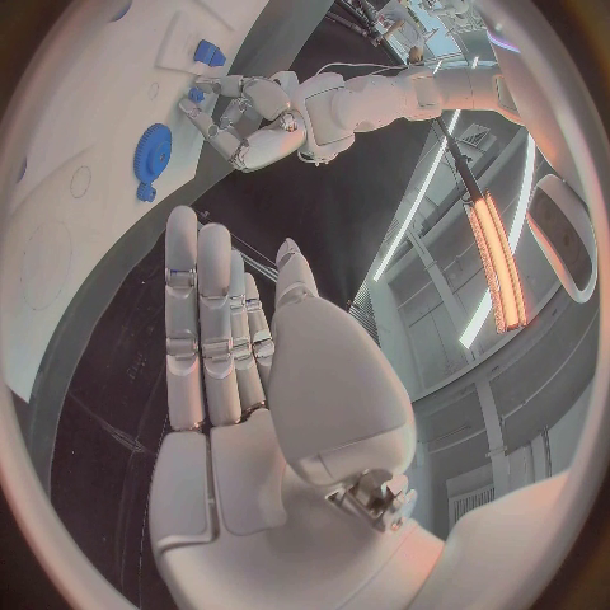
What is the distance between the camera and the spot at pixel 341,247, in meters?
1.009 meters, roughly.
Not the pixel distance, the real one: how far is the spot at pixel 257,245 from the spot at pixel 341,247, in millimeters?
Straight line: 502 millimeters.
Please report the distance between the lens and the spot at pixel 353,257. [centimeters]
It's roughly 105.3 centimeters from the lens.
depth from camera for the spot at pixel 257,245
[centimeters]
Depth: 93.3 centimeters.
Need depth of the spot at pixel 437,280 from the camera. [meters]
Somewhere near 1.848 meters.
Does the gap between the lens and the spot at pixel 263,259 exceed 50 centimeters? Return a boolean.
true
